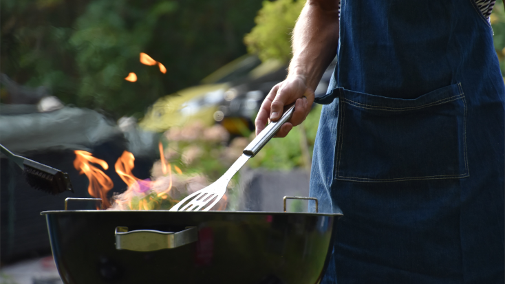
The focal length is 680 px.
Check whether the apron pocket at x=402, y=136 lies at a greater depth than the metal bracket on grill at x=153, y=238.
yes
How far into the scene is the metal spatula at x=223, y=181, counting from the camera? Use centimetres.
It's about 131.6 centimetres away.
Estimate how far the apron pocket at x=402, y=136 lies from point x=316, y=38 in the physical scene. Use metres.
0.324 metres
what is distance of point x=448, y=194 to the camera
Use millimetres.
Looks like 1389 millimetres.
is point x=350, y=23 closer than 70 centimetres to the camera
no
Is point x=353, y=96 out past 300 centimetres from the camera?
no
